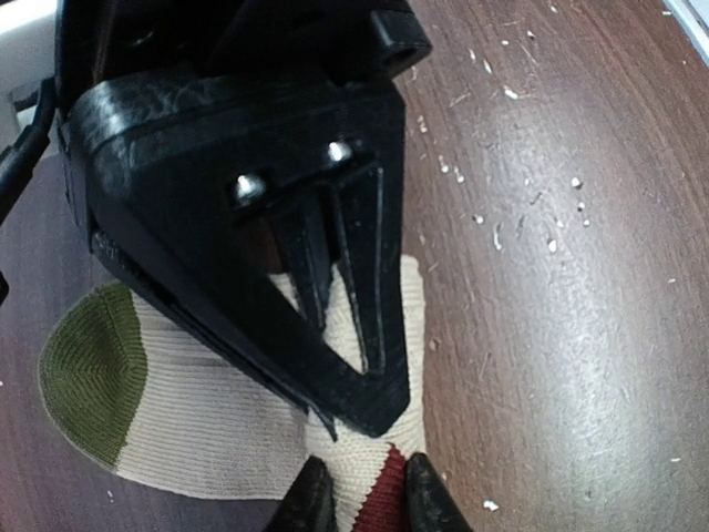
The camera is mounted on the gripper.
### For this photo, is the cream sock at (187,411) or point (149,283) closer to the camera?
Point (149,283)

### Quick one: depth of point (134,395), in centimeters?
11.9 cm

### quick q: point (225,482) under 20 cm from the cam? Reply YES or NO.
YES

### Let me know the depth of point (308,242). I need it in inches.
3.2 in

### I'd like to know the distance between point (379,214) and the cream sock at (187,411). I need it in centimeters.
9.9 cm

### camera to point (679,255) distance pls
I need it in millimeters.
99 mm

